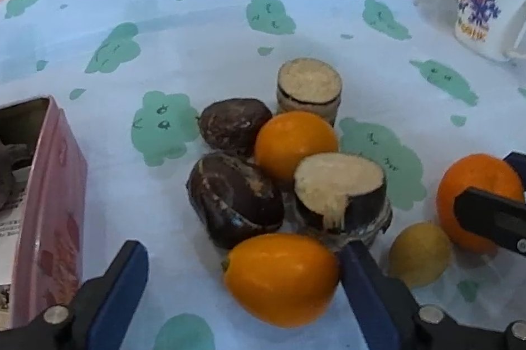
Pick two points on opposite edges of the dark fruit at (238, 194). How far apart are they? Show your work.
Real size ≈ 3.2 cm
Opposite edges: (199, 216), (268, 178)
Apparent size = √((268 - 199)² + (216 - 178)²) = 79 px
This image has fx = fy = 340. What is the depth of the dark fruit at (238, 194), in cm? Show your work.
Depth = focal length × real size / apparent size = 340 × 3.2 / 79 = 13.8 cm
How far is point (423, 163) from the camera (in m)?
0.18
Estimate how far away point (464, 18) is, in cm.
27.4
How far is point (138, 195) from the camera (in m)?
0.17
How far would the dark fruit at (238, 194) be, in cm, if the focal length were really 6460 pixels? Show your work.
Depth = focal length × real size / apparent size = 6460 × 3.2 / 79 = 261.7 cm
